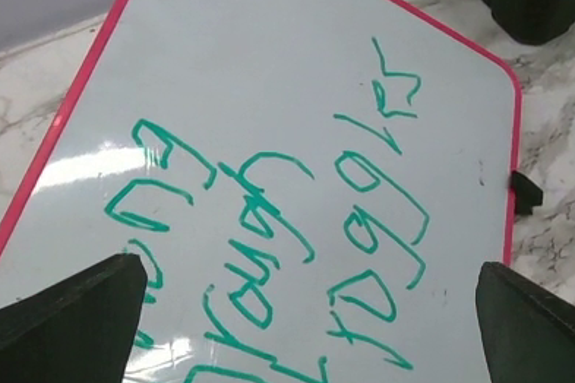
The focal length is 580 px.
<question>Say whether the arm needs to shift left or right to align with the board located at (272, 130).</question>
<answer>Left.</answer>
<question>Could you tell me how far to the left or right the small black clip located at (530, 196) is from the fingers?</question>
<answer>0.15 m right.</answer>
<question>Distance from the jaw tips to the board along the approach axis?</question>
<answer>0.16 m.</answer>
